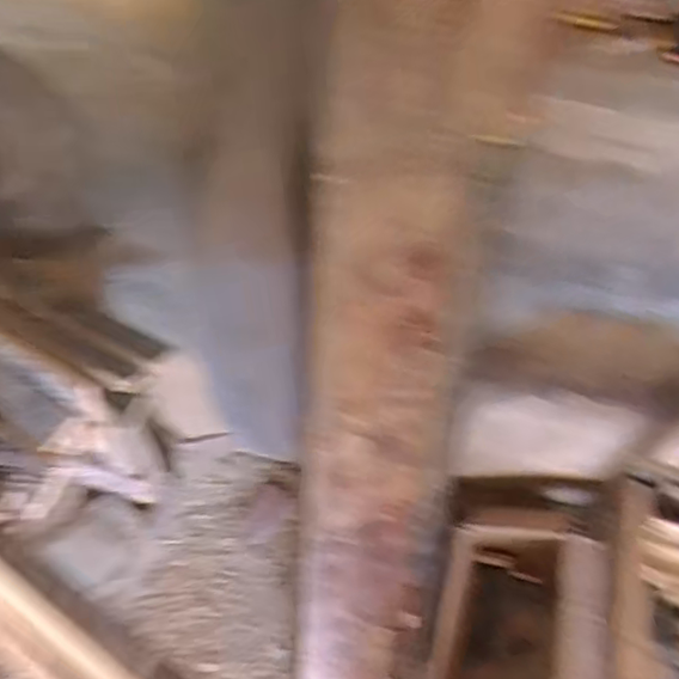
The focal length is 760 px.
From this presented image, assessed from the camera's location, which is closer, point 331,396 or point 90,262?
point 331,396

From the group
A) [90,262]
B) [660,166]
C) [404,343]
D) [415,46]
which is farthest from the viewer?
[90,262]

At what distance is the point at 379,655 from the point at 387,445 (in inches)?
16.96

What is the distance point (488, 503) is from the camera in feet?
5.039

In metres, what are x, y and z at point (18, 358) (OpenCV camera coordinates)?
(-0.365, 0.021, 0.871)

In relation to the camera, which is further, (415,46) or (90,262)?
(90,262)

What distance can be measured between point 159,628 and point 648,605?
89.0 centimetres

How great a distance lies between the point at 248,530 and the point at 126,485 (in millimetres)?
297

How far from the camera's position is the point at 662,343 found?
1090 mm

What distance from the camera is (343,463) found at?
822 millimetres

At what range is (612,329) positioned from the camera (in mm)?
1148

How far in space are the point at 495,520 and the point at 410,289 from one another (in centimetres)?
96.5

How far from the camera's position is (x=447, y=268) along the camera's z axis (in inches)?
26.41

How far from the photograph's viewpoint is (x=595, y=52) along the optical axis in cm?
73.5

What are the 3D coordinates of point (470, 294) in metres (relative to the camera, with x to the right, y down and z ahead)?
(0.121, -0.041, 0.696)

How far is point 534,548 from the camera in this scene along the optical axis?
1.283m

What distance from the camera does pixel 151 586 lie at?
137.4 cm

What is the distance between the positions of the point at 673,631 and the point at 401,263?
1.532 feet

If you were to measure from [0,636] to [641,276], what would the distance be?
0.833m

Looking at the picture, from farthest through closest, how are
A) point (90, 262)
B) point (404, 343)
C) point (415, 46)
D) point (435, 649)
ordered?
1. point (435, 649)
2. point (90, 262)
3. point (404, 343)
4. point (415, 46)

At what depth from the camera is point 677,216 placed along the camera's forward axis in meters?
0.823

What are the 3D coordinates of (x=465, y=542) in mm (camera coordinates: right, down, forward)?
(229, 368, 1357)

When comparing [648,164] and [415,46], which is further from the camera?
[648,164]
